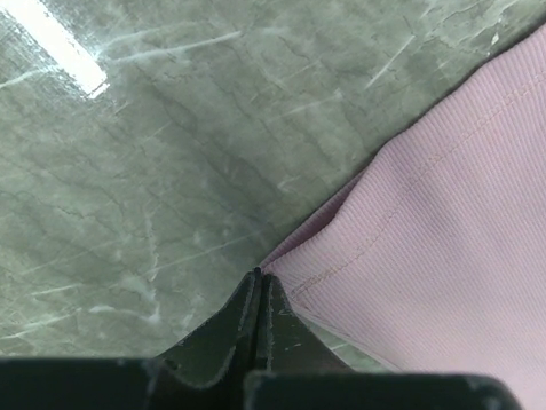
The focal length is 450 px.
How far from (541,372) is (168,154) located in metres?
0.211

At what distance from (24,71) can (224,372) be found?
101 millimetres

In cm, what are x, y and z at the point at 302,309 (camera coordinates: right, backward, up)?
(1.1, -17.0, -4.0)

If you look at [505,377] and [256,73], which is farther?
[505,377]

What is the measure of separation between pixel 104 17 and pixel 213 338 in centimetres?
8.8

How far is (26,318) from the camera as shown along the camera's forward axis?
155 millimetres

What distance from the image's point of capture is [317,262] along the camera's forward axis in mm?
162

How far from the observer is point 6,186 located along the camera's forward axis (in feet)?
0.443

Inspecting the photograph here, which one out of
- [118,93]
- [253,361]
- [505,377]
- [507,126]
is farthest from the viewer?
[505,377]

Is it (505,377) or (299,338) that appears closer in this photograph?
(299,338)

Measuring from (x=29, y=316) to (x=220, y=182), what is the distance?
0.273 ft

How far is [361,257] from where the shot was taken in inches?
6.41

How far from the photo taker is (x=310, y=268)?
0.532ft

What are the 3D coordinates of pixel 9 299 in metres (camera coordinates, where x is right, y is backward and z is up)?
(-0.089, -0.151, -0.032)

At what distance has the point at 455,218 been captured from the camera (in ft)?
0.534

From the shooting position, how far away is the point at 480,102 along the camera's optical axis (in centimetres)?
14.7

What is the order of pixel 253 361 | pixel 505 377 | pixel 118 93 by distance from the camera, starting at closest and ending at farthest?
pixel 253 361 < pixel 118 93 < pixel 505 377

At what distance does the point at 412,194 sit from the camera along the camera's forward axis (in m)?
0.157

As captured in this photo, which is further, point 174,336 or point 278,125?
point 174,336

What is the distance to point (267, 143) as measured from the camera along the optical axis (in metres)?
0.143

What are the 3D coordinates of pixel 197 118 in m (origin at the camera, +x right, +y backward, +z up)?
(-0.022, -0.136, 0.026)

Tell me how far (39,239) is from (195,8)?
0.282ft

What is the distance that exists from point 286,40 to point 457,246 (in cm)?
9.9
